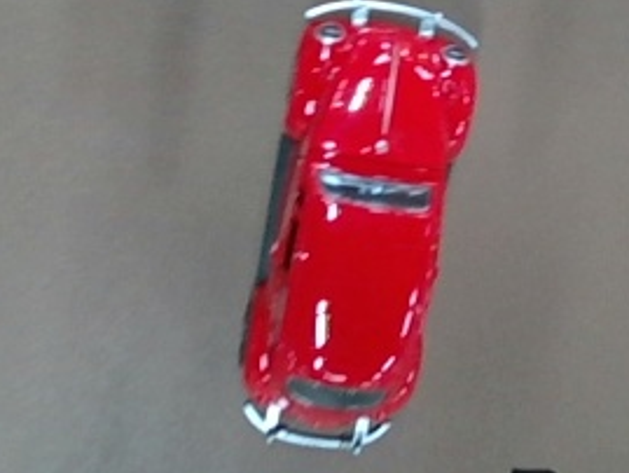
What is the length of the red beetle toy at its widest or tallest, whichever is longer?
Around 12 centimetres
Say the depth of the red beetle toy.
Around 21 centimetres
